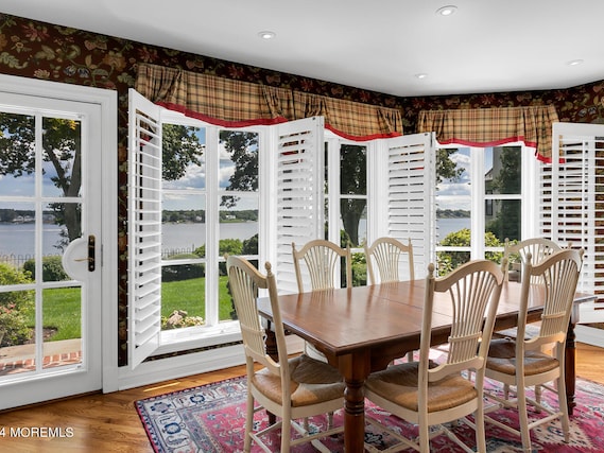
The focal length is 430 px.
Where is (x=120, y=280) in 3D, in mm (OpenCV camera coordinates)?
(-1312, 392, 3088)

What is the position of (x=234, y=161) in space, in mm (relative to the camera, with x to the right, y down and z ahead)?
(-600, -572, 3768)

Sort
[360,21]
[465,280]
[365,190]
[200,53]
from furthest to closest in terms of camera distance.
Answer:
[365,190] → [200,53] → [360,21] → [465,280]

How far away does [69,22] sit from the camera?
2.84 metres

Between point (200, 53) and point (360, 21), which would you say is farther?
point (200, 53)

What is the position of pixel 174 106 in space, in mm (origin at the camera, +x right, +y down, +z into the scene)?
(-966, -910, 3237)

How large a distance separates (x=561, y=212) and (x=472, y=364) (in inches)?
106

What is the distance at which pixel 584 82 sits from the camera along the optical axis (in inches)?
159

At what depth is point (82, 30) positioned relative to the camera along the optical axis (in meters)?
2.95

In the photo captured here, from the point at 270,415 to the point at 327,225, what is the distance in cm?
216

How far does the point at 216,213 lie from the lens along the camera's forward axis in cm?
365

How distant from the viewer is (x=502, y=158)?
14.8ft

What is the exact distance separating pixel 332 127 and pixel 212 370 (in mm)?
2403

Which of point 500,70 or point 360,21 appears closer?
point 360,21

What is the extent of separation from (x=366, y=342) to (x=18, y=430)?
219 cm

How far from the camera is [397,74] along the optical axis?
12.6 feet

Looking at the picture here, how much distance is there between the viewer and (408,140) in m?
4.24

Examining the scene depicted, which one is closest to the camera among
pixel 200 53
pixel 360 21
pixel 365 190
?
pixel 360 21

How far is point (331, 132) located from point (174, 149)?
1457 mm

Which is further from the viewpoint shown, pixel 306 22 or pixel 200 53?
pixel 200 53

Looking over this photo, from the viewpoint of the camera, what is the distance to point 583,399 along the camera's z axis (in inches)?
113

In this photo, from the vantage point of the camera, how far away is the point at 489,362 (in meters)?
2.35

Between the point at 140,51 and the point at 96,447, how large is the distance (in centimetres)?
264
